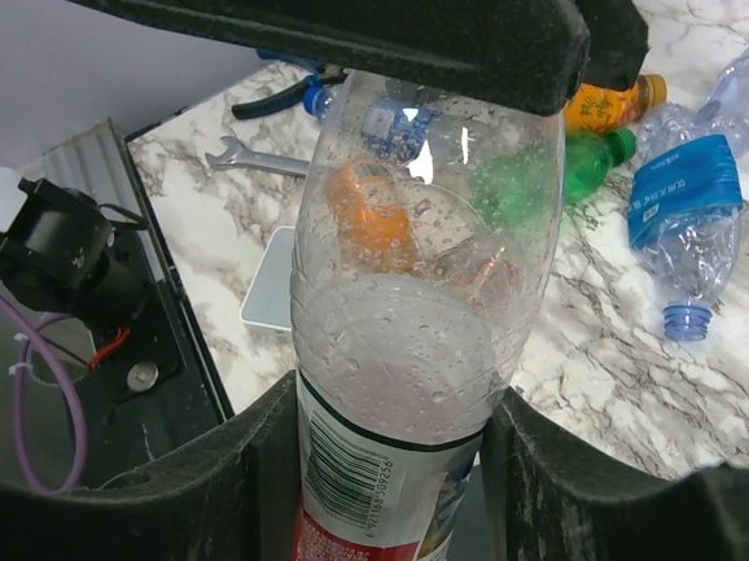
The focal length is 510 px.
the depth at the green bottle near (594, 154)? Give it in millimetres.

approx. 437 millimetres

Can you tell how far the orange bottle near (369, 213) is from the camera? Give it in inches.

approx. 3.8 inches

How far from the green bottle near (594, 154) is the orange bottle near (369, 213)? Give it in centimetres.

approx. 39.5 centimetres

